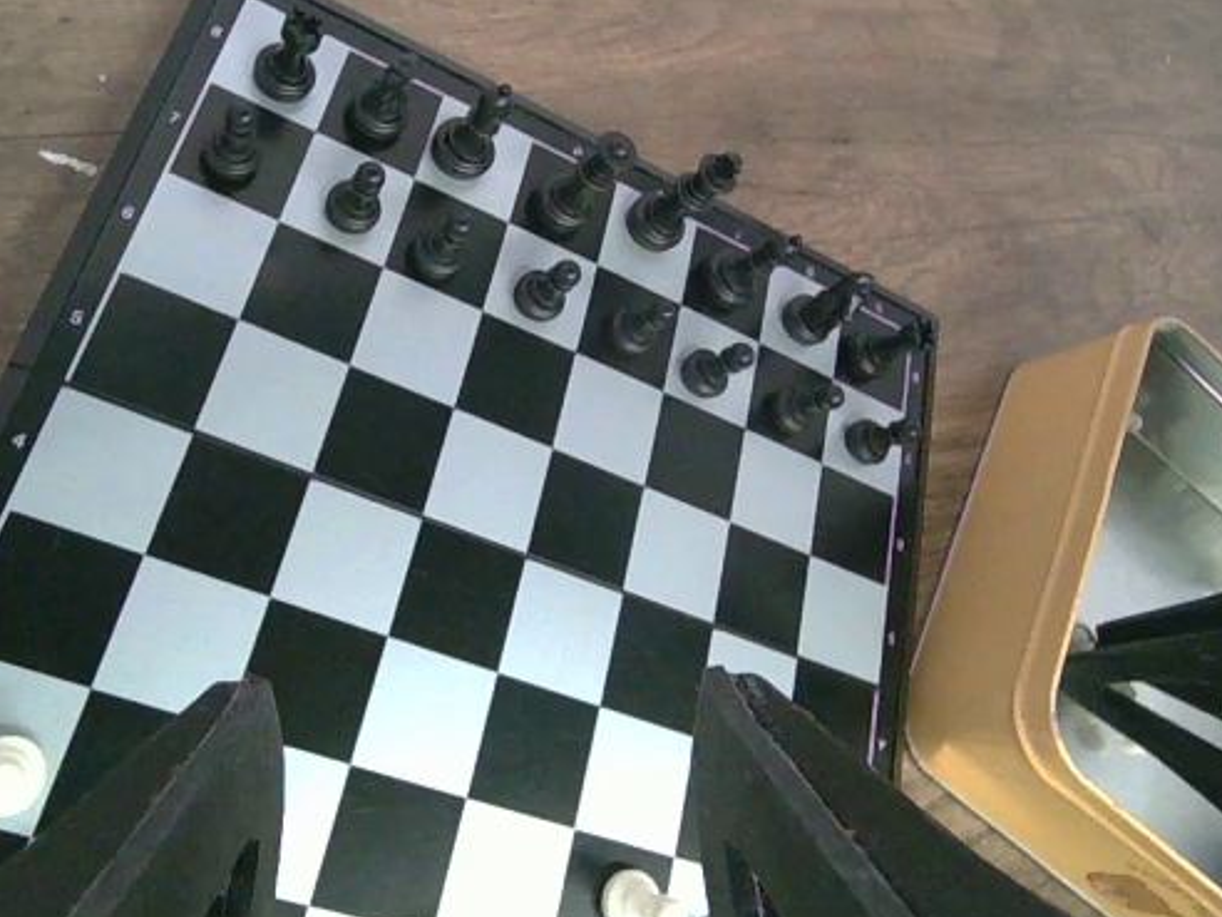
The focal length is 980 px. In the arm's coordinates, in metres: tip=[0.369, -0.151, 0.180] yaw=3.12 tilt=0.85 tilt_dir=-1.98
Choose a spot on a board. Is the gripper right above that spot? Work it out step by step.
Board: pixel (262, 453)
Going straight down, the gripper lands at: (226, 728)
Gap right in the picture ≈ 0.002 m
Gap up in the picture ≈ 0.066 m
Picture right, in the arm's axes = (cos(yaw), sin(yaw)) = (cos(3.12), sin(3.12)) = (-1.000, 0.022)
Picture up, in the arm's axes = (-sin(yaw), cos(yaw)) = (-0.022, -1.000)
Move = gap right × picture right + gap up × picture up = 0.002 × (-1.000, 0.022) + 0.066 × (-0.022, -1.000) = (-0.003, -0.066) m
New position = tip + move = (0.369, -0.151) + (-0.003, -0.066) = (0.366, -0.217) m
Length of the move = √((-0.003)² + (-0.066)²) = 0.066 m
Lined up (within 0.02 m)? 0.066 ≥ 0.02, so no
